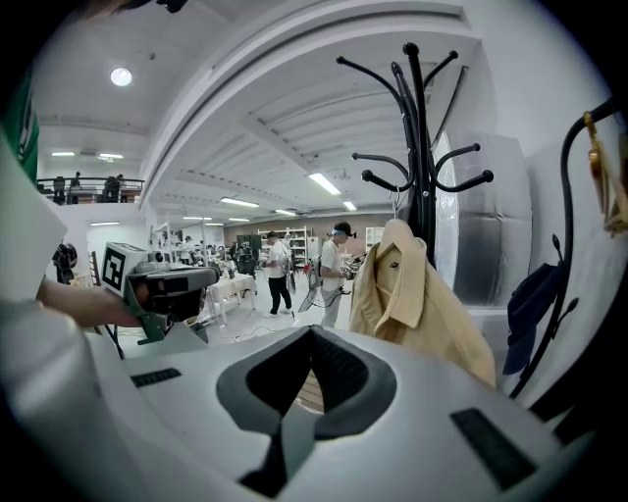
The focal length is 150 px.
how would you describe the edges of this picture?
the corners fade to black and the view is warped like a fisheye lens.
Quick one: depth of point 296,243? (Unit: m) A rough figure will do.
5.3 m.
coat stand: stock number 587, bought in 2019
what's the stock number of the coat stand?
the coat stand's stock number is 587.
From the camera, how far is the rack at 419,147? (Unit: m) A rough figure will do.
0.2 m.
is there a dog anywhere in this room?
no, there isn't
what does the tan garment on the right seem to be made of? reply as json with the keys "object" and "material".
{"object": "tan garment", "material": "fabric"}
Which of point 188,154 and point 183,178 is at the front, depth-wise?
Point 188,154.
